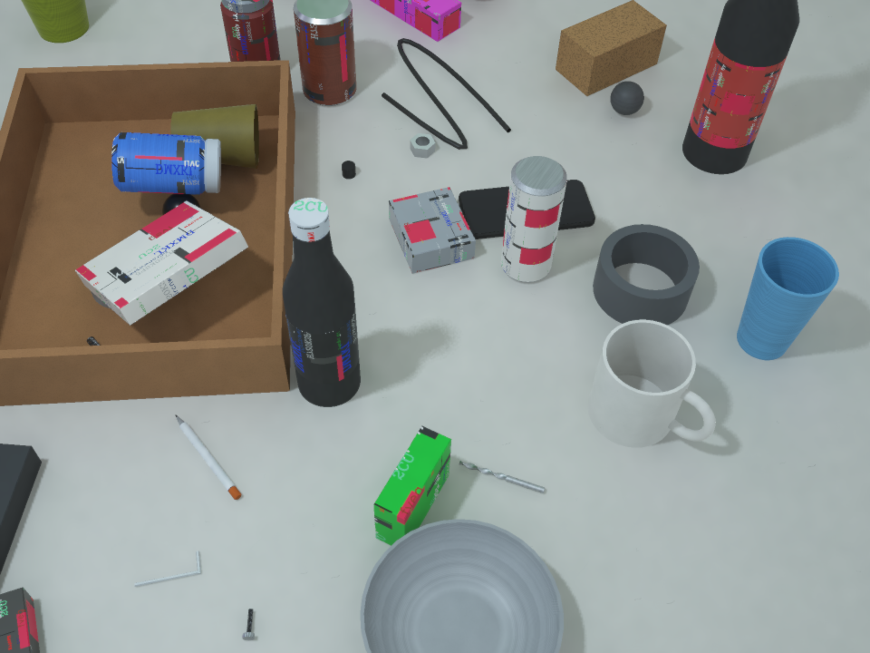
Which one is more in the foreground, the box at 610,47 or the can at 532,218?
the can
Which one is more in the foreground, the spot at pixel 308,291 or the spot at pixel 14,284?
the spot at pixel 308,291
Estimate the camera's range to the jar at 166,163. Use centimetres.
95.7 centimeters
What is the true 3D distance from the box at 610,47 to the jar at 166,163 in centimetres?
53.7 centimeters
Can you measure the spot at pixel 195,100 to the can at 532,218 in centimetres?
45.0 centimeters
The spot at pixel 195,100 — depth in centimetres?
110.5 centimeters
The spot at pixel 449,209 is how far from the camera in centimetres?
100.8 centimeters
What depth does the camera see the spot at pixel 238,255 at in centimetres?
99.9 centimeters
